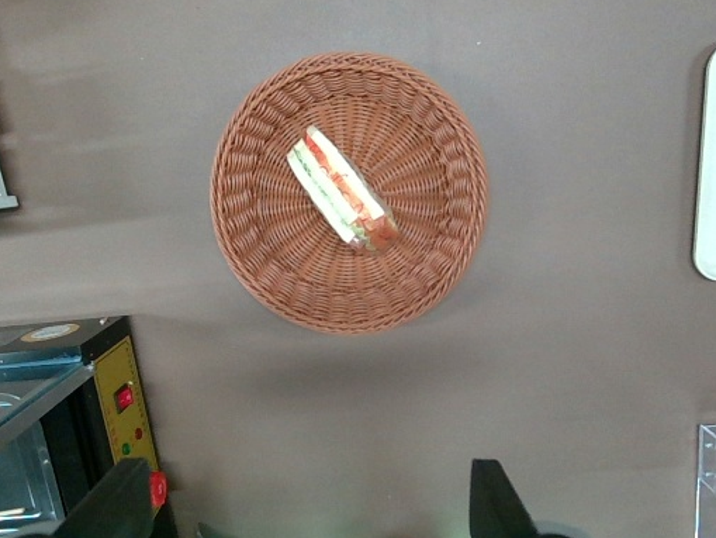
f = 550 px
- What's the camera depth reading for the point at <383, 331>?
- About 66.4 centimeters.
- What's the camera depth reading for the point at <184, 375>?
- About 68.3 centimeters.
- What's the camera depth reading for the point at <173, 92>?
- About 61.6 centimeters.
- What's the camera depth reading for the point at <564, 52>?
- About 59.7 centimeters.
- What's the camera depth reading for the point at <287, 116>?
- About 60.3 centimeters.
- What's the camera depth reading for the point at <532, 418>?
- About 68.2 centimeters.
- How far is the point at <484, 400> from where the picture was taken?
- About 67.8 centimeters.
